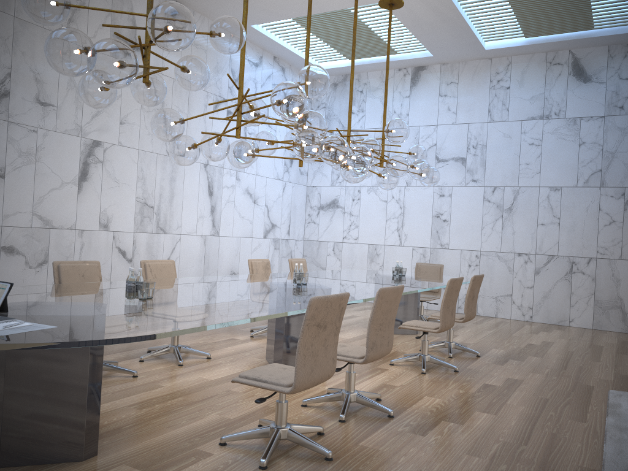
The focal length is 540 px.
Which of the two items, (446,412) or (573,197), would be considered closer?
(446,412)

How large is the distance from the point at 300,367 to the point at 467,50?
28.7 feet

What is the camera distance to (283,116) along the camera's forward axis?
4.20 metres

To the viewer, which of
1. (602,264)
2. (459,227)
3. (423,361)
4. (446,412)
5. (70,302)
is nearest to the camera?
(70,302)

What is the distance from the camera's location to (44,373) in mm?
2983

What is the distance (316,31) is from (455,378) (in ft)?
23.0

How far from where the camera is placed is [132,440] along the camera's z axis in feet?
11.2

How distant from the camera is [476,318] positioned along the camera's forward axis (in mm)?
10074

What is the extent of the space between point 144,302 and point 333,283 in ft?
8.89

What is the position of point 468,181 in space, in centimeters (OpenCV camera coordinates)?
(305, -106, 1070)

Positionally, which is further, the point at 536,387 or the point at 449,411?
the point at 536,387

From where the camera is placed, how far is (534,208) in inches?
397

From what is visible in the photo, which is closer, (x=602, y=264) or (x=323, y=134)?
(x=323, y=134)

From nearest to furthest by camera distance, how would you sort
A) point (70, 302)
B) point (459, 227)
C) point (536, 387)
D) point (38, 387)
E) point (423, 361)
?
point (38, 387) < point (70, 302) < point (536, 387) < point (423, 361) < point (459, 227)

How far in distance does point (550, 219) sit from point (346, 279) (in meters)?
5.13

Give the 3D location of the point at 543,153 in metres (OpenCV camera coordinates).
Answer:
(4.23, -1.51, 10.04)

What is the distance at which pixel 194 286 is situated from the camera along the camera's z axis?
16.0 feet

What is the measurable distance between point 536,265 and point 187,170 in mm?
6506

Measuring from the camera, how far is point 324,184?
484 inches

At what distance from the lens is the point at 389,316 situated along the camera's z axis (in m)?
4.20

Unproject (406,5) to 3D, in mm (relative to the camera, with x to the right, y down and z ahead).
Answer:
(1441, -3561, 8432)

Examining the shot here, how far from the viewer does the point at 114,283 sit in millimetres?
4691

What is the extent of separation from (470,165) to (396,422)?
7644 mm
